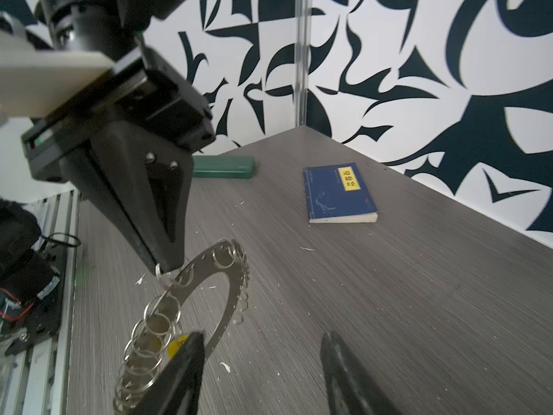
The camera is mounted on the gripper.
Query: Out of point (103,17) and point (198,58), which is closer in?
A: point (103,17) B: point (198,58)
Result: A
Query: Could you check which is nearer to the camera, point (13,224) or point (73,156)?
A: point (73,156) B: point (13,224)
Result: A
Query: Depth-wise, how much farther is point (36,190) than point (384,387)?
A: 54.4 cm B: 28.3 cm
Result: B
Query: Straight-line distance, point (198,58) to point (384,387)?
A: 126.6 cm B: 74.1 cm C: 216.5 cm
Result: B
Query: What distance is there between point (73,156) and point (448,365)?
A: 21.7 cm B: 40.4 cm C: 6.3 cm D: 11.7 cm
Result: B
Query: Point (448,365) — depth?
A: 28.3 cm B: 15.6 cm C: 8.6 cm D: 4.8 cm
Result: A
